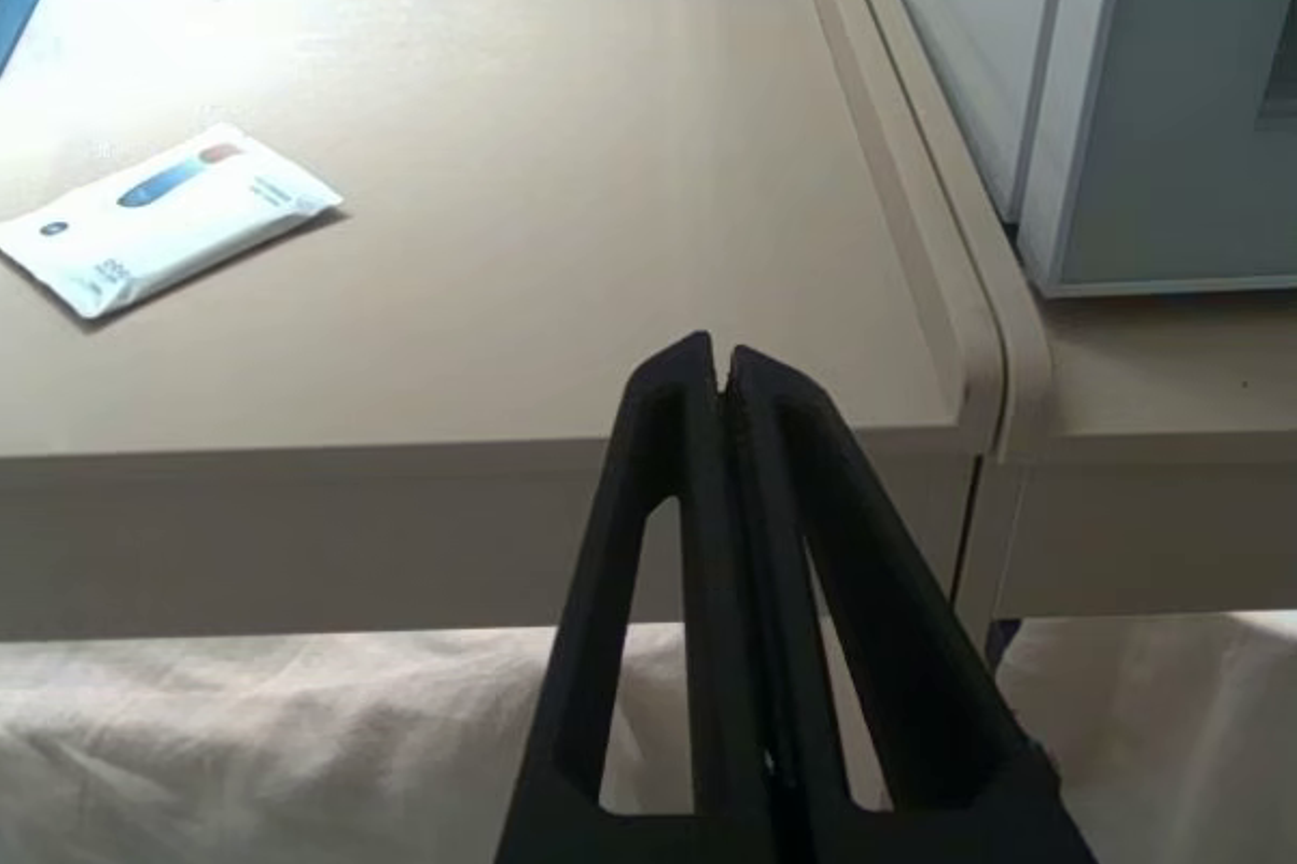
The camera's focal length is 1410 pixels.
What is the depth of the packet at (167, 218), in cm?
60.0
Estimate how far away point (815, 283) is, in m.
0.550
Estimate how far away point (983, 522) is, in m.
0.522
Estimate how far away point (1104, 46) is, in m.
0.453
